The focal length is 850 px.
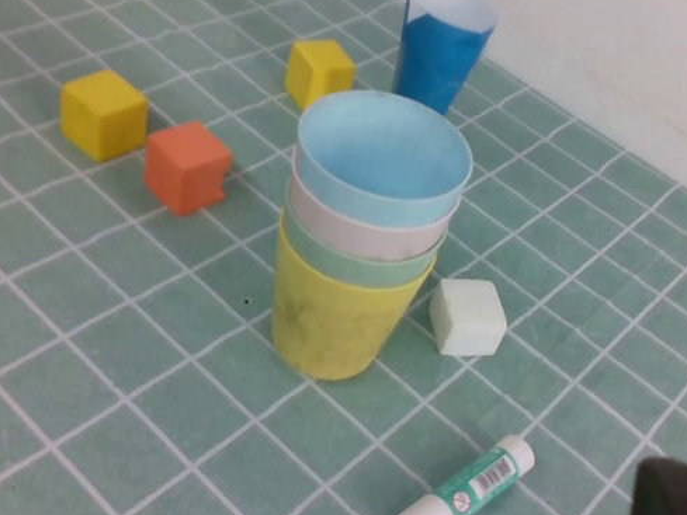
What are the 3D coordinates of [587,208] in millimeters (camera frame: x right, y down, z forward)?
(184, -37, 643)

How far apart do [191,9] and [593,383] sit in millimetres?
432

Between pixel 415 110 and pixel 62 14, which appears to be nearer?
pixel 415 110

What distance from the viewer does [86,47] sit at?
0.63 m

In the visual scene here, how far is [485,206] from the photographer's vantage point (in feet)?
2.02

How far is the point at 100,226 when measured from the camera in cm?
51.7

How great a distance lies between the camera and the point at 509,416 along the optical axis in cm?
49.0

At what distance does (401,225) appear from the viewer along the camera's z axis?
14.26 inches

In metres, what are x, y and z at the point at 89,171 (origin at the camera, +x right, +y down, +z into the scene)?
(-0.162, -0.055, 0.547)

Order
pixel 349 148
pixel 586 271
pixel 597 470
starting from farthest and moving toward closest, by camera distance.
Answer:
1. pixel 586 271
2. pixel 597 470
3. pixel 349 148

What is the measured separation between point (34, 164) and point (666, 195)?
18.49 inches

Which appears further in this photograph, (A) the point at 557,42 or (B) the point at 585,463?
(A) the point at 557,42

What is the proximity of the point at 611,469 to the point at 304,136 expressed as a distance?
0.884 feet

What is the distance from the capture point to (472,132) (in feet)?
2.21

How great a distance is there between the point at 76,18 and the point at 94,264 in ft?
0.82

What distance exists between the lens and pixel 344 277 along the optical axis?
1.294ft

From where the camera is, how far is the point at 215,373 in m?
0.46

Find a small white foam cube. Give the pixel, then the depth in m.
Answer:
(469,316), 0.496 m
